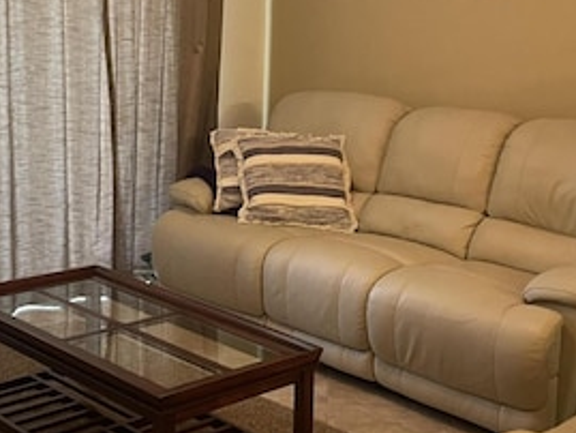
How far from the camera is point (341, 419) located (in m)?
3.55

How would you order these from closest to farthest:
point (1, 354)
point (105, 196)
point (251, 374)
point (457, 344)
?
point (251, 374) < point (457, 344) < point (1, 354) < point (105, 196)

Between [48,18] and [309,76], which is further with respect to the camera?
[309,76]

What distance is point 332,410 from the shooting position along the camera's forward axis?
3619 mm

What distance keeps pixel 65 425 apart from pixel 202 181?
1.59 m

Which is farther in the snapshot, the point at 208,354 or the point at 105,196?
the point at 105,196

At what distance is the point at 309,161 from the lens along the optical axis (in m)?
4.39

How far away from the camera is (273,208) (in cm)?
429

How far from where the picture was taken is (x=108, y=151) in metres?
4.68

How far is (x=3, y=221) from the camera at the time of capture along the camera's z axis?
14.3ft

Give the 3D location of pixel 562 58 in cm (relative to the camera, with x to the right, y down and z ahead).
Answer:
(106, -61, 410)

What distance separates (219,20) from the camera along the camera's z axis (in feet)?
16.4

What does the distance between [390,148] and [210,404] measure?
6.58ft

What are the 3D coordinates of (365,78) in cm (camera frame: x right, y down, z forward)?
(35, -64, 486)

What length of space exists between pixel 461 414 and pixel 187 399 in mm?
1186

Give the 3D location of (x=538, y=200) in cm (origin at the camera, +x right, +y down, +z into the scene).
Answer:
(90, -6, 382)

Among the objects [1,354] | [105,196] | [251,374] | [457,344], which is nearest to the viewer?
[251,374]

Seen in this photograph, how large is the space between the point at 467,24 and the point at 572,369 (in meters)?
1.72

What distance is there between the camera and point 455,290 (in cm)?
342

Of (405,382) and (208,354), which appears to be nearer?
(208,354)

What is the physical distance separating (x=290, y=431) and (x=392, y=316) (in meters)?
0.51

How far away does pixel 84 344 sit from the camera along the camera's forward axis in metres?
2.97

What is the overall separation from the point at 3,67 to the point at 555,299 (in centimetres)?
238
